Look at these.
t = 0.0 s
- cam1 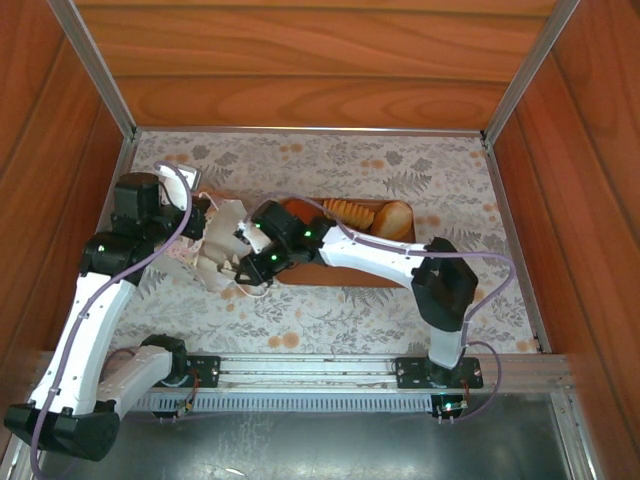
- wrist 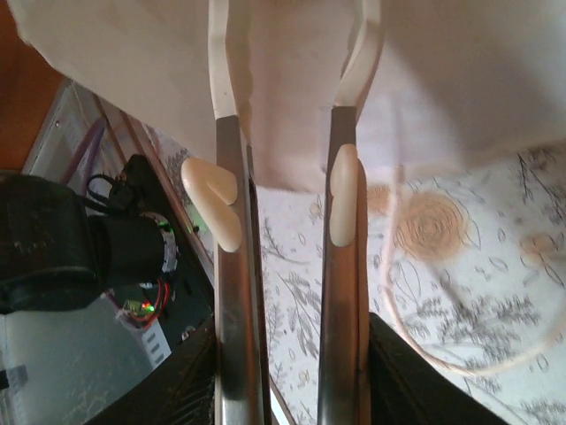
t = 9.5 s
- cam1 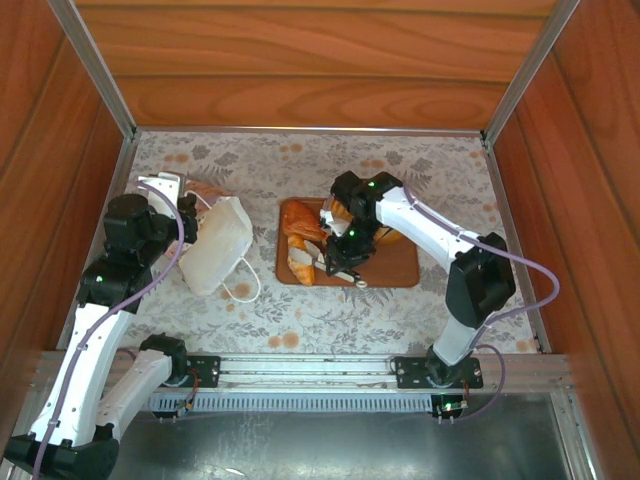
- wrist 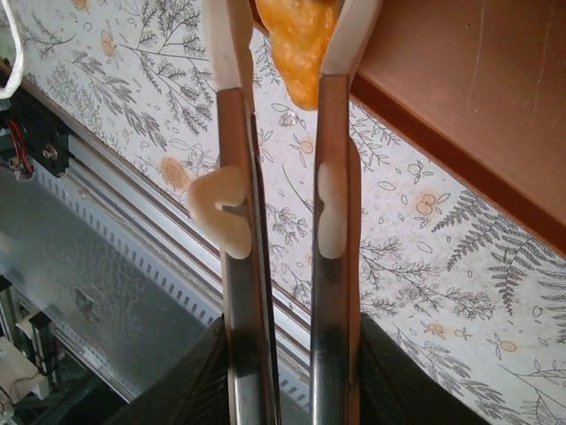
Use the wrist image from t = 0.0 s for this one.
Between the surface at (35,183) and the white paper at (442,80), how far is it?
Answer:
The distance is about 0.262 m.
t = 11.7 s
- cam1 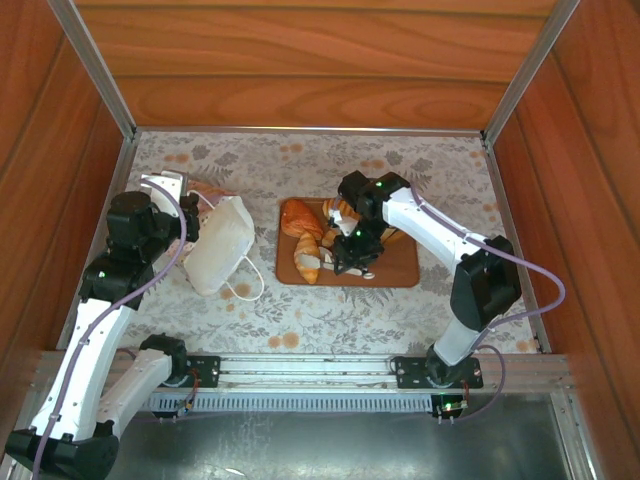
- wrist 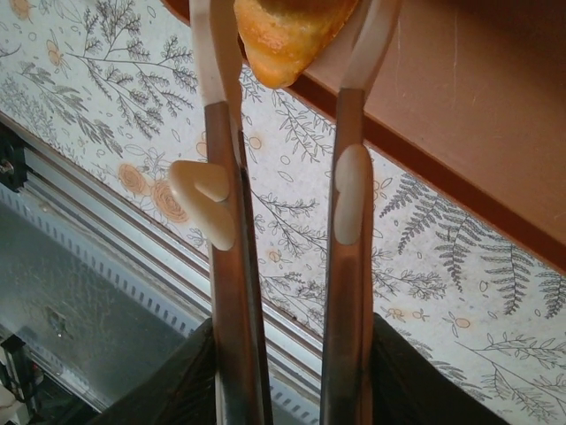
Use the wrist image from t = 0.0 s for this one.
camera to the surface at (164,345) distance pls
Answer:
The camera is 0.326 m from the surface at (164,345).
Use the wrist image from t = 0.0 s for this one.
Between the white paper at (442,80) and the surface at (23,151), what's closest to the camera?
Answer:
The white paper at (442,80).
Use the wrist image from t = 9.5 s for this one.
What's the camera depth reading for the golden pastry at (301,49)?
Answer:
Its depth is about 0.131 m.
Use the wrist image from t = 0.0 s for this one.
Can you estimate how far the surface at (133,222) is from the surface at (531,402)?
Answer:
That's roughly 0.289 m.
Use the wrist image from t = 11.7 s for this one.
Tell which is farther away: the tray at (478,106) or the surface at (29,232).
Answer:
Looks like the surface at (29,232).
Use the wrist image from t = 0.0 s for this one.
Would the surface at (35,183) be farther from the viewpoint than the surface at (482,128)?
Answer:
yes
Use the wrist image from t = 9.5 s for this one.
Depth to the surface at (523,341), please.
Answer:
Looks like 0.204 m.
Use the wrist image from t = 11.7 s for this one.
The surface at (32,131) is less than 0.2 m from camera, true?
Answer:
no
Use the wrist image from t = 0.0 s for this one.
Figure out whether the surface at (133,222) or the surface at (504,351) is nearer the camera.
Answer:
The surface at (504,351) is nearer the lens.
